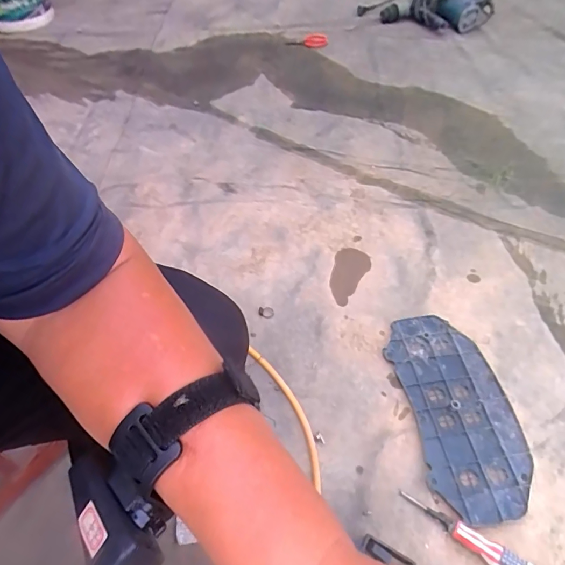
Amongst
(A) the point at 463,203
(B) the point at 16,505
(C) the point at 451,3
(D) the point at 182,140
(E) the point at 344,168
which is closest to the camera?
(B) the point at 16,505

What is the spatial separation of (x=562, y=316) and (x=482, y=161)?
42.6 centimetres

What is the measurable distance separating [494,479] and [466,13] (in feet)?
4.538

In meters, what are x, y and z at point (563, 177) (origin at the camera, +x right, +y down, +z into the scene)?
(0.640, -0.238, 1.010)

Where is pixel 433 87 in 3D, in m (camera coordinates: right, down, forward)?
(0.436, -0.563, 1.274)

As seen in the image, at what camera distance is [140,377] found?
0.220 meters

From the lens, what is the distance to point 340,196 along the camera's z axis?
1091mm

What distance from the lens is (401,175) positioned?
1101 millimetres

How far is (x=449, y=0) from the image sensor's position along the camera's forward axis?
143.3cm

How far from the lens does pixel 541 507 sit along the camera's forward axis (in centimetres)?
63.9

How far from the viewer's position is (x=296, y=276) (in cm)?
91.3

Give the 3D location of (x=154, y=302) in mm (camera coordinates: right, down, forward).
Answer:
(-75, 12, 246)

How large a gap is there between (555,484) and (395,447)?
0.781ft

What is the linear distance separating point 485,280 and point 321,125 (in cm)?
65.6

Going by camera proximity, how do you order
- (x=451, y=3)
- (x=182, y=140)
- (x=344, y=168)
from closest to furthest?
(x=344, y=168)
(x=182, y=140)
(x=451, y=3)

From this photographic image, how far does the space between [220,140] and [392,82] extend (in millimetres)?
576

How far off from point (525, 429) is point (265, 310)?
0.493 m

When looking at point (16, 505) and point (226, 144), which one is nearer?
point (16, 505)

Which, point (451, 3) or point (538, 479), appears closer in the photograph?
point (538, 479)

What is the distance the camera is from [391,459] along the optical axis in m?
0.679

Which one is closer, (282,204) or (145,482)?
(145,482)

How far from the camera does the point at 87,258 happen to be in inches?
9.12

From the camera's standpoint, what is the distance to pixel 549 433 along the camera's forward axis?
0.703m
